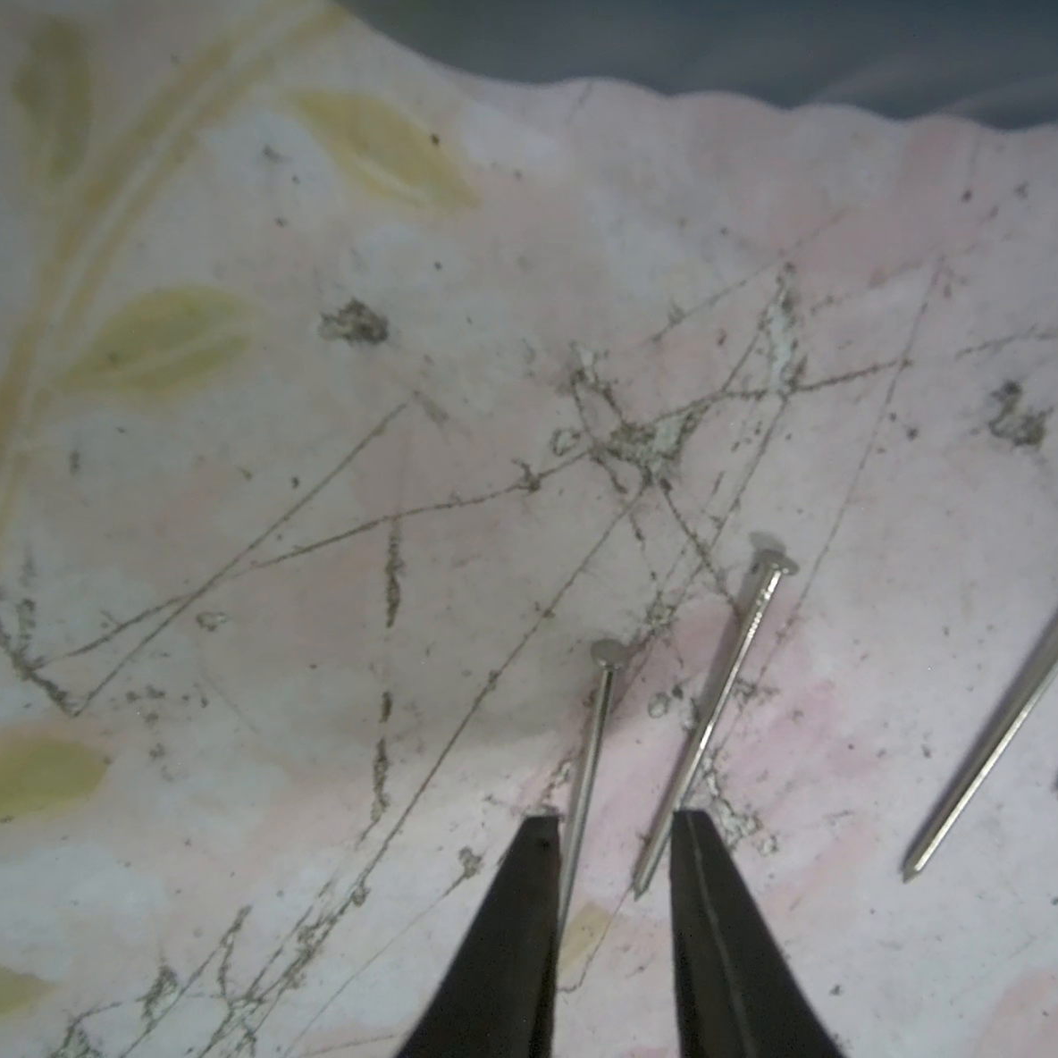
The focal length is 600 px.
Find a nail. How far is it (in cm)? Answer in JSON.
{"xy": [773, 564], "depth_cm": 10.5}
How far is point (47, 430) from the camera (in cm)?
9.2
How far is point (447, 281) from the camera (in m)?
0.092
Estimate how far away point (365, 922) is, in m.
0.123
